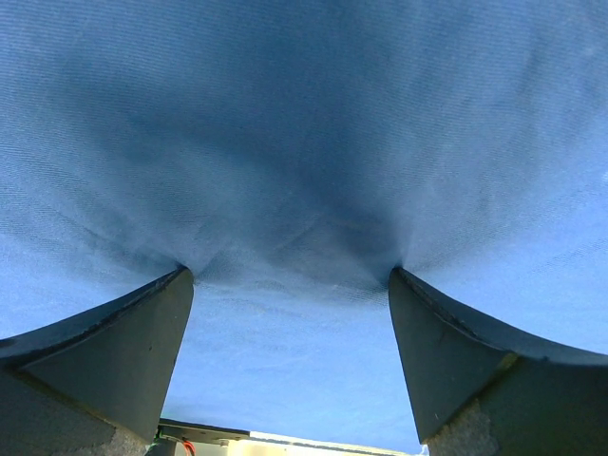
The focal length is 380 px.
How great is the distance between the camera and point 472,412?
0.07 meters

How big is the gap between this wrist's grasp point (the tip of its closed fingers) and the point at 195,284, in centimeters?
3.8

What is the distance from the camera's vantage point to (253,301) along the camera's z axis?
0.520 ft

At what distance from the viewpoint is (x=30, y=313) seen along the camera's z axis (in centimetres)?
17.8

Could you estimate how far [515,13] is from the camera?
0.221 ft

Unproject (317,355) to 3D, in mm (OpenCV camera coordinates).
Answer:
(10, 68, 206)

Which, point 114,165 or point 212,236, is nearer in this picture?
point 114,165

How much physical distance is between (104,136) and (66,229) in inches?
1.94

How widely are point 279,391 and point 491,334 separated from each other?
0.21m

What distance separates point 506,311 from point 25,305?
0.22 m

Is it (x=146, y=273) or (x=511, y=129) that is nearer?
(x=511, y=129)

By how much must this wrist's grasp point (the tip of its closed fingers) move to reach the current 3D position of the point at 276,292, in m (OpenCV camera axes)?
(-0.005, 0.007, 0.002)

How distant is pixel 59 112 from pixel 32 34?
1.9cm

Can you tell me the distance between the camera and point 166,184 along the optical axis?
108 mm

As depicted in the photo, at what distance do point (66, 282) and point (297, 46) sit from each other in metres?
0.14

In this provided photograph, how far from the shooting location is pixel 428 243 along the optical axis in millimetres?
123

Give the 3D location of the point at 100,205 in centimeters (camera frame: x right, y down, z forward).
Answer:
(-6.3, -0.9, 11.7)

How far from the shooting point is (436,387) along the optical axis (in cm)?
9.4

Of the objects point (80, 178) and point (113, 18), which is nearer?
point (113, 18)

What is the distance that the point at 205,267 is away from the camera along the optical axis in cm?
14.0

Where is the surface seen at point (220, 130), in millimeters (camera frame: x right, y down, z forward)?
(-20, -26, 93)

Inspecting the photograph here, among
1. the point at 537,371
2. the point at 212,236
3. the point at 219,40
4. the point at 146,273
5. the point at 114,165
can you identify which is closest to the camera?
the point at 537,371

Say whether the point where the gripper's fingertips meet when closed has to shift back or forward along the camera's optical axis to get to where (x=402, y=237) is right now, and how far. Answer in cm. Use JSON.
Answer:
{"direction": "back", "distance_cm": 2.8}

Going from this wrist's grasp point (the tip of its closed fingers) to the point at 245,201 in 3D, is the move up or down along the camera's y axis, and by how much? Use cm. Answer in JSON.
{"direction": "up", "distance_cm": 2.7}

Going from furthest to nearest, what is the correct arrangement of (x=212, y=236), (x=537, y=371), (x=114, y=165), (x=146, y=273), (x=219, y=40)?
(x=146, y=273)
(x=212, y=236)
(x=114, y=165)
(x=219, y=40)
(x=537, y=371)

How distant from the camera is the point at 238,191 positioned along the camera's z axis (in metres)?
0.11

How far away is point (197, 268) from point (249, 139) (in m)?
0.07
